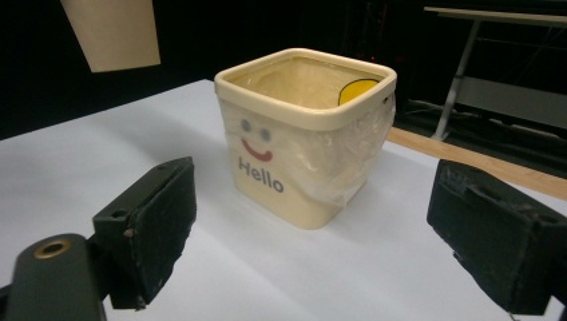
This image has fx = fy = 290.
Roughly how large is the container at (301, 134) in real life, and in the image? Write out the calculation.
Real size ≈ 21.9 cm
Edges: (278, 216), (314, 51)
Apparent size = √((314 − 278)² + (216 − 51)²) = 169 px
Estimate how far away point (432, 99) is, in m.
2.01
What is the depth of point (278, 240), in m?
0.31
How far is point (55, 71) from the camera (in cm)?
61.4
